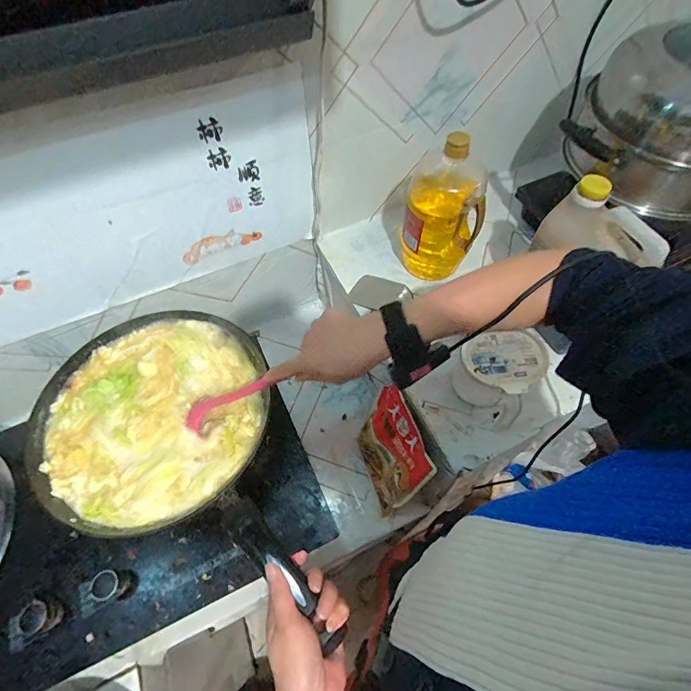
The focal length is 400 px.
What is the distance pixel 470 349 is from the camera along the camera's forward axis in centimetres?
52.3

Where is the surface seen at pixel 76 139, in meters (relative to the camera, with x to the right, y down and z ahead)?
(-0.326, -0.250, 0.480)

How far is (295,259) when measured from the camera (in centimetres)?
76.3

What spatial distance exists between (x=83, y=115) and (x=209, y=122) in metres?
0.142

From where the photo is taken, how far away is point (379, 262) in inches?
28.15

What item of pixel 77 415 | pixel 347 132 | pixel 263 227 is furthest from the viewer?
pixel 263 227

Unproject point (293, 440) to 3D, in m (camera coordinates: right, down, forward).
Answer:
(-0.085, 0.156, 0.650)

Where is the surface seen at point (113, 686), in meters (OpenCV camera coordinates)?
(-0.333, 0.491, 0.571)

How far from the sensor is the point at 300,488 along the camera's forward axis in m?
0.619

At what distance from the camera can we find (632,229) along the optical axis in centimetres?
43.9

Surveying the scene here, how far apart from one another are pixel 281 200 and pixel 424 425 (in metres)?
0.423

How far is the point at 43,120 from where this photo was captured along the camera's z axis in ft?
1.511

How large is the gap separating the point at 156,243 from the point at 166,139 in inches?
6.38

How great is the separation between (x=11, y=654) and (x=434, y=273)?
2.596 feet

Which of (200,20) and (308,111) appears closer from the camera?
(200,20)

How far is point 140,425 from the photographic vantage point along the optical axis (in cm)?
52.5

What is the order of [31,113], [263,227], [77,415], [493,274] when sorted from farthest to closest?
[263,227], [77,415], [31,113], [493,274]

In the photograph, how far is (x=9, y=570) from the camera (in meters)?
0.539

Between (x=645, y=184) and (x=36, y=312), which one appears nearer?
(x=645, y=184)

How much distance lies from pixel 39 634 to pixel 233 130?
0.705 meters

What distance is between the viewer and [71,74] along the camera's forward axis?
437 mm

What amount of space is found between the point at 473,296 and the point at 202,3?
39.7 centimetres

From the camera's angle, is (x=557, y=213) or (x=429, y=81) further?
(x=429, y=81)
